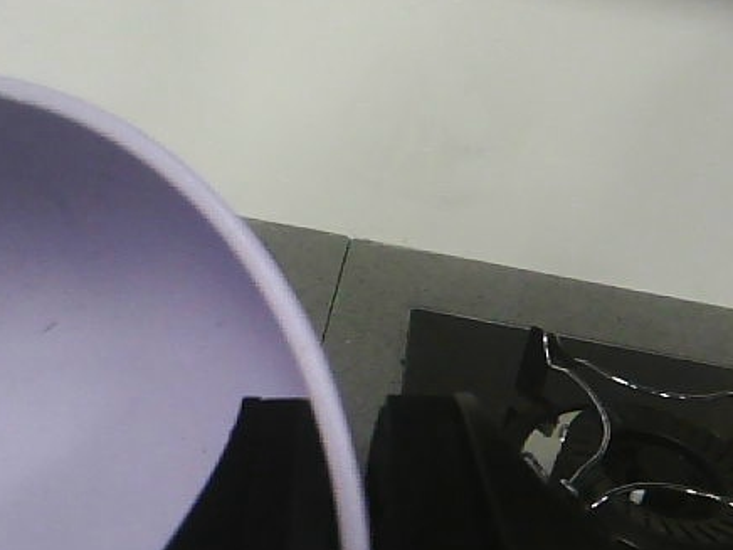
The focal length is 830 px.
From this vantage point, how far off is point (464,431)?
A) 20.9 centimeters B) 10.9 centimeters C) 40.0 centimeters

B

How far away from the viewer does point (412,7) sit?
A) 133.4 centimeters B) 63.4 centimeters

B

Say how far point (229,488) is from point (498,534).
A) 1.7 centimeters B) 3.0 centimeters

B

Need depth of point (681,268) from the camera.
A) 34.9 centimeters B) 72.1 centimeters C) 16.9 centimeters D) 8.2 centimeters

B

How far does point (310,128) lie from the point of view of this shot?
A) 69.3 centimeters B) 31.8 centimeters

A

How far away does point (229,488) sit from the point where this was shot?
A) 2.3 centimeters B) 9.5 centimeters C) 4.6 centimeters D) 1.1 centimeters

B

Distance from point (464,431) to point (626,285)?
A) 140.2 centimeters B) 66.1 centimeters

B

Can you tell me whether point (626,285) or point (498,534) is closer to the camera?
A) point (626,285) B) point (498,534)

B

